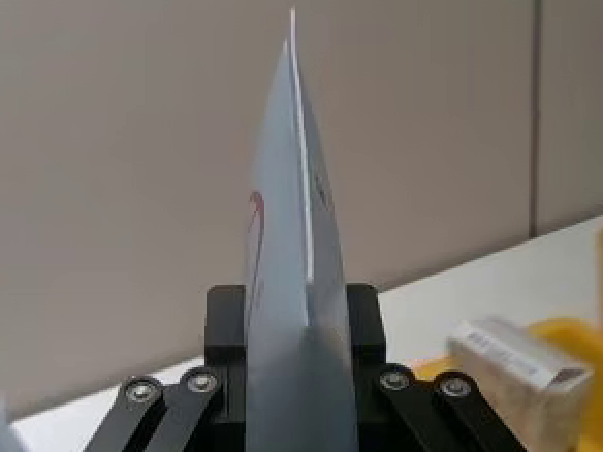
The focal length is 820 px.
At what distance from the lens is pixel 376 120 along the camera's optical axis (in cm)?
53.2

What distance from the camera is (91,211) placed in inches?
18.36

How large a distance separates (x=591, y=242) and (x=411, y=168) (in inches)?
7.09

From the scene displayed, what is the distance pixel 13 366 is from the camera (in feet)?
1.579

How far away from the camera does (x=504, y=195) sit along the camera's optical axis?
0.617 m

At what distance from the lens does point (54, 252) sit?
465 millimetres

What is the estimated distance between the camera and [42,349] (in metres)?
0.487

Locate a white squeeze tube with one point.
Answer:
(296, 252)

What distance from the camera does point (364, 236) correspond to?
1.863ft

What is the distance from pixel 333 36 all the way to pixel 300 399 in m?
0.375

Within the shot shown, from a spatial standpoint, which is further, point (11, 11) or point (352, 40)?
point (352, 40)

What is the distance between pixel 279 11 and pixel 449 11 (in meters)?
0.120

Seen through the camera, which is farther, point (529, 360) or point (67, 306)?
point (67, 306)

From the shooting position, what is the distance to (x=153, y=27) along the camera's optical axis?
0.437 m

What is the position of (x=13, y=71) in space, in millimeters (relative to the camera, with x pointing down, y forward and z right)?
(-80, 411, -149)

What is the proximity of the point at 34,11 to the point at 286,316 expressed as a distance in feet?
1.028

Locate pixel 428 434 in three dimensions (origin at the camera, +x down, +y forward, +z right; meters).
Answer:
(0.037, 0.146, 0.022)

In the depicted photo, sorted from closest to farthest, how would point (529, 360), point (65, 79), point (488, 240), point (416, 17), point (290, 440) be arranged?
point (290, 440)
point (529, 360)
point (65, 79)
point (416, 17)
point (488, 240)
